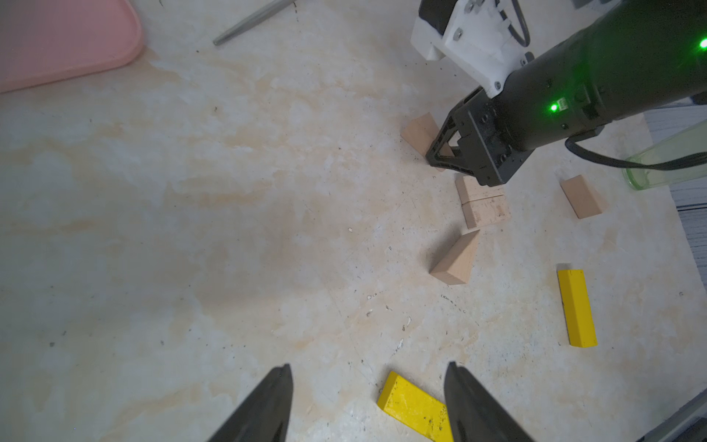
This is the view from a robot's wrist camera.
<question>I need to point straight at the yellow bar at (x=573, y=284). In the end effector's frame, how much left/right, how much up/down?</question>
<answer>right by 27.2 cm, down by 11.0 cm</answer>
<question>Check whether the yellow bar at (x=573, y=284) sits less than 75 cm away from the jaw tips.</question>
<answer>yes</answer>
